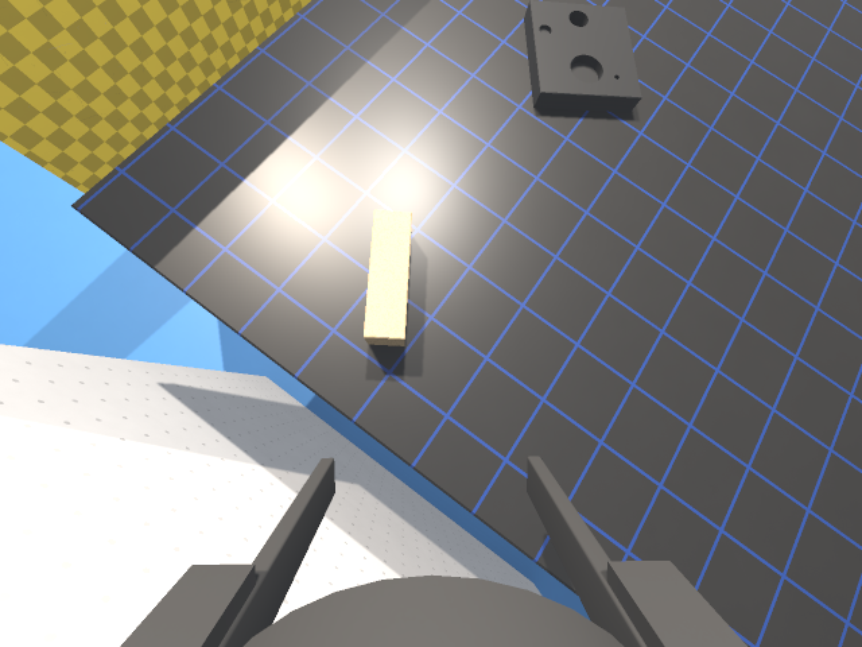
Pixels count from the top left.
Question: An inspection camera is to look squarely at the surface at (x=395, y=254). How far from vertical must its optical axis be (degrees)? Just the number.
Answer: 0

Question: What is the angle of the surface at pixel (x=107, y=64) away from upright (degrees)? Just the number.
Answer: 0

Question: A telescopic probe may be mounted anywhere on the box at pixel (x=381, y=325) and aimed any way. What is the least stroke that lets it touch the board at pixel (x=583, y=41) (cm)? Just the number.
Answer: 17.1

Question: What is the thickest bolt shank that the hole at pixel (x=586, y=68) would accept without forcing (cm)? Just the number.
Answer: 3.1

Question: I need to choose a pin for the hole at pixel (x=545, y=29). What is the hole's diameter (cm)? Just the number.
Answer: 1.2

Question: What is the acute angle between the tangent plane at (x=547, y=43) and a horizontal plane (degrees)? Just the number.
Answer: 0

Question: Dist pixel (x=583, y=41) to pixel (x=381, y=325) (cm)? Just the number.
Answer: 32.5

